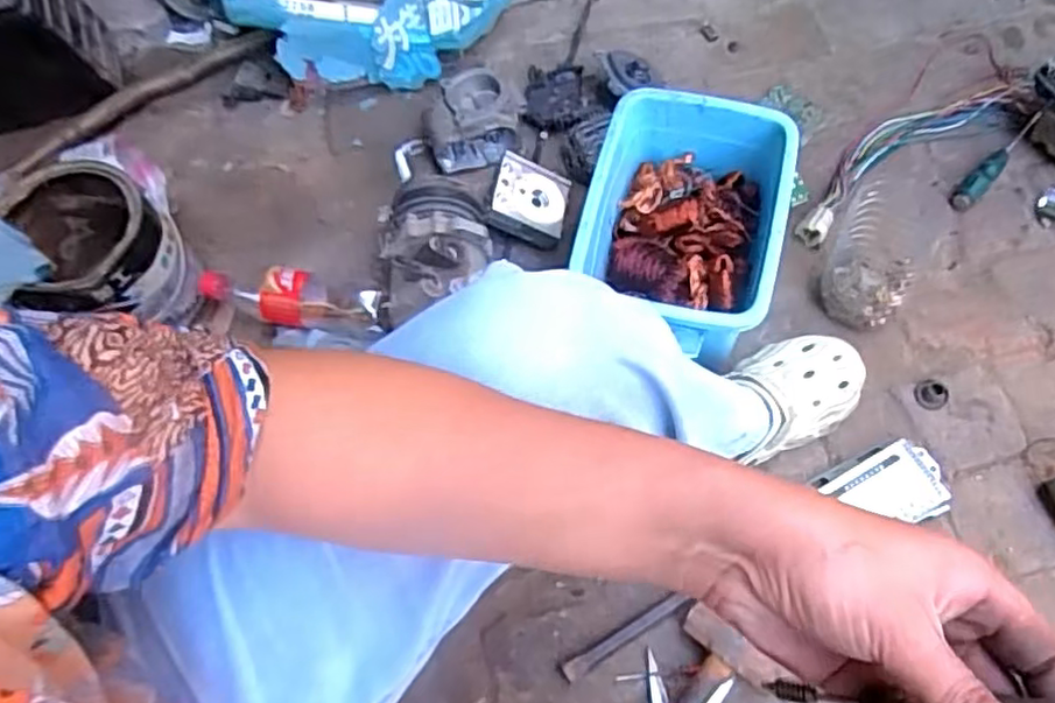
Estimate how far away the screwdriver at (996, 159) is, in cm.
95.0
